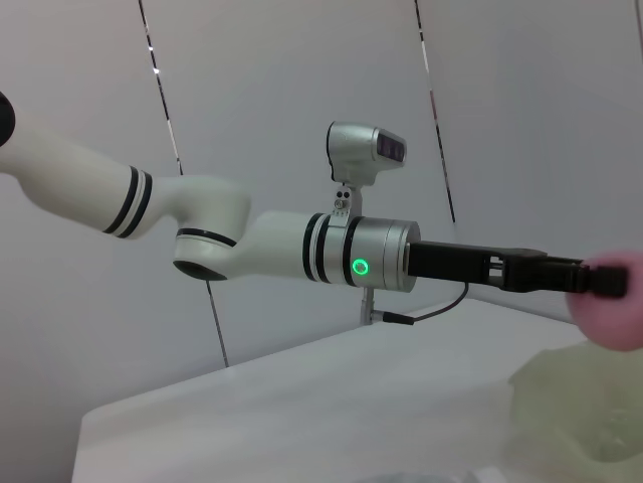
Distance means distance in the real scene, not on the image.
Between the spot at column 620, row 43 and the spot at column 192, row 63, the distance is 53 cm.
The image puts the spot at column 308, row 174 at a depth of 90 cm.
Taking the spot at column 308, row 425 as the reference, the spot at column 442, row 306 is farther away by 36 cm.
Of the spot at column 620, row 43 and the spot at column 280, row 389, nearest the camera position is the spot at column 620, row 43.
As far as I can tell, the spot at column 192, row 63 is 84 cm from the camera.
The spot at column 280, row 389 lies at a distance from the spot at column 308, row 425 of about 13 cm.
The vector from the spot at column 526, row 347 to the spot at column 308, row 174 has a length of 39 cm.
